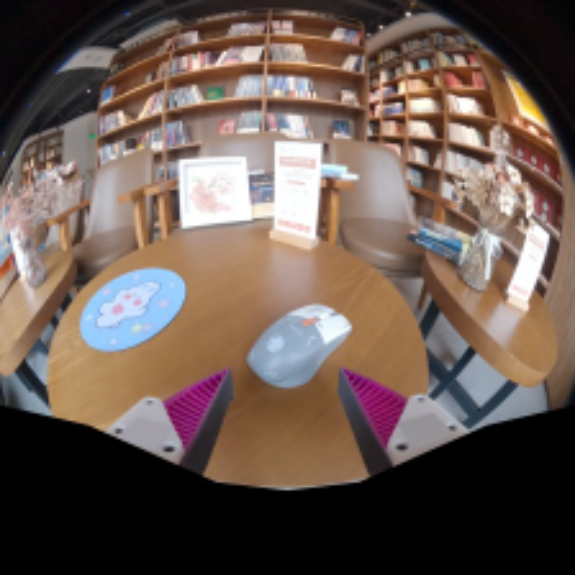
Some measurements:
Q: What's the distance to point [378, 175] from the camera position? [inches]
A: Around 38.8 in
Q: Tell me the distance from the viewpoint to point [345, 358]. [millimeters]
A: Around 239 mm
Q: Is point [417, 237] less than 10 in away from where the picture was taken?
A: No
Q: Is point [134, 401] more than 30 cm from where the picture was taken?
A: No
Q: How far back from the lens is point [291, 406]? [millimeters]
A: Around 190 mm
